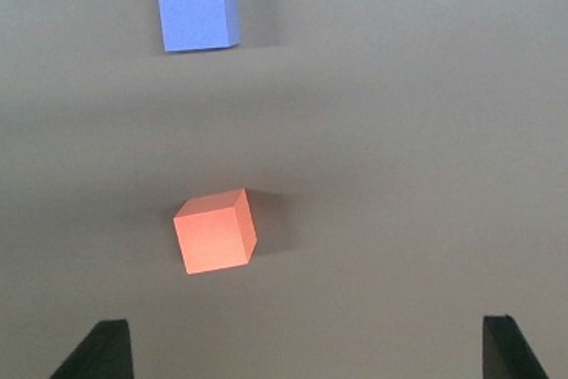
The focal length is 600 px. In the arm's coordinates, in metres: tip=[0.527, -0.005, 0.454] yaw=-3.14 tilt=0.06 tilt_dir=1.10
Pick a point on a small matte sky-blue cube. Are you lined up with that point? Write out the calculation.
Small matte sky-blue cube: at (197, 11)
Where the gripper would land: (344, 94)
Gap right in the image ~ -0.129 m
Gap up in the image ~ 0.085 m
Image right, in the arm's axes = (cos(yaw), sin(yaw)) = (cos(-3.14), sin(-3.14)) = (-1.000, -0.002)
Image up, in the arm's axes = (-sin(yaw), cos(yaw)) = (0.002, -1.000)
Move = gap right * image right + gap up * image up = -0.129 * (-1.000, -0.002) + 0.085 * (0.002, -1.000) = (0.129, -0.085) m
New position = tip + move = (0.527, -0.005) + (0.129, -0.085) = (0.656, -0.090) m
Distance to move = sqrt(0.129**2 + (-0.085)**2) = 0.154 m
Lined up (within 0.02 m)? 0.154 >= 0.02, so no
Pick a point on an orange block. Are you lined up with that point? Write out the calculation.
Orange block: at (214, 227)
Where the gripper would land: (344, 94)
Gap right in the image ~ -0.125 m
Gap up in the image ~ -0.122 m
Image right, in the arm's axes = (cos(yaw), sin(yaw)) = (cos(-3.14), sin(-3.14)) = (-1.000, -0.002)
Image up, in the arm's axes = (-sin(yaw), cos(yaw)) = (0.002, -1.000)
Move = gap right * image right + gap up * image up = -0.125 * (-1.000, -0.002) + (-0.122) * (0.002, -1.000) = (0.125, 0.122) m
New position = tip + move = (0.527, -0.005) + (0.125, 0.122) = (0.652, 0.117) m
Distance to move = sqrt(0.125**2 + 0.122**2) = 0.175 m
Lined up (within 0.02 m)? 0.175 >= 0.02, so no
